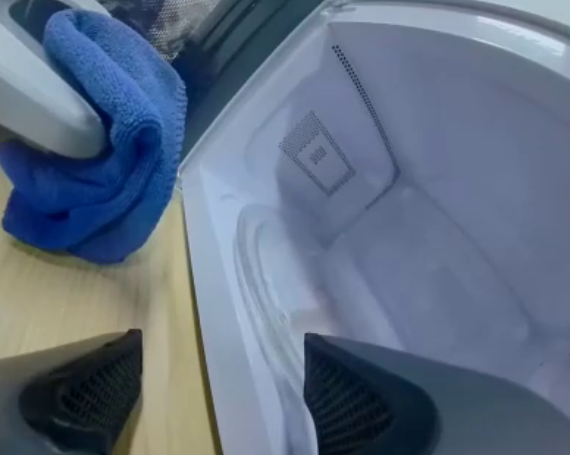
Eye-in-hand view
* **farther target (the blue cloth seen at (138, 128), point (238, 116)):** point (238, 116)
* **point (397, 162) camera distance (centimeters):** 32
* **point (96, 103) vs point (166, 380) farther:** point (166, 380)
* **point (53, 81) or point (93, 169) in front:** point (53, 81)
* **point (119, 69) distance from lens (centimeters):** 7
